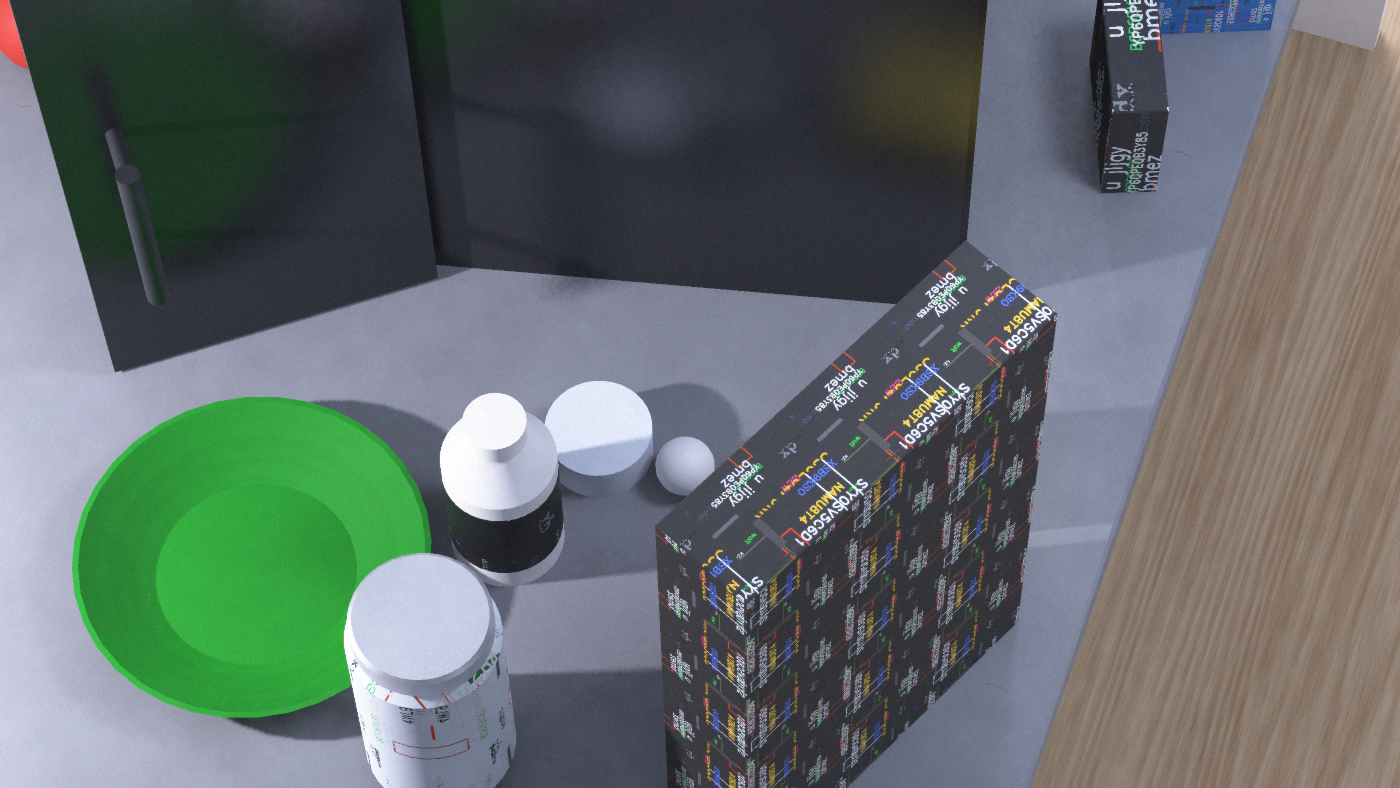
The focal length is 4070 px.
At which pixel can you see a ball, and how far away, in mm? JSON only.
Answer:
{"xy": [684, 464], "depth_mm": 1989}

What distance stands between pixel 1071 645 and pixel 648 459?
0.747 ft

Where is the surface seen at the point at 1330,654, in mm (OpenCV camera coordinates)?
(434, 179, 2806)

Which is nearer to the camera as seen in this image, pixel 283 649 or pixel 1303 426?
pixel 283 649

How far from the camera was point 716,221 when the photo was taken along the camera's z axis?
2011mm

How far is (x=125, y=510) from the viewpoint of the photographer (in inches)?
78.50

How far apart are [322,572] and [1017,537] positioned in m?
0.349

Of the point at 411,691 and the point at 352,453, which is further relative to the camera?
the point at 352,453

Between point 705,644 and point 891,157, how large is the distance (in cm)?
32.3

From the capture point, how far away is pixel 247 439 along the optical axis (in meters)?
2.014

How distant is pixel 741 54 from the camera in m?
1.879

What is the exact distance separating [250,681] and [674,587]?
331 mm

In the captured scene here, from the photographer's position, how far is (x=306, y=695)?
6.357 feet

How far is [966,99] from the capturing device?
1.891 meters

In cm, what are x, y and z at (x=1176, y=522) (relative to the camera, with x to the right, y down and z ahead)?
(33.4, 9.0, 285.6)

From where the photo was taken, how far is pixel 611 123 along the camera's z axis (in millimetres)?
1942

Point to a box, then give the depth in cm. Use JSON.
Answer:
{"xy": [1128, 94], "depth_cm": 203.1}

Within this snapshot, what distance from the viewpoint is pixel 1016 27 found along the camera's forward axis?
2.143m

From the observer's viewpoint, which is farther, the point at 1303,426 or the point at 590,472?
the point at 1303,426
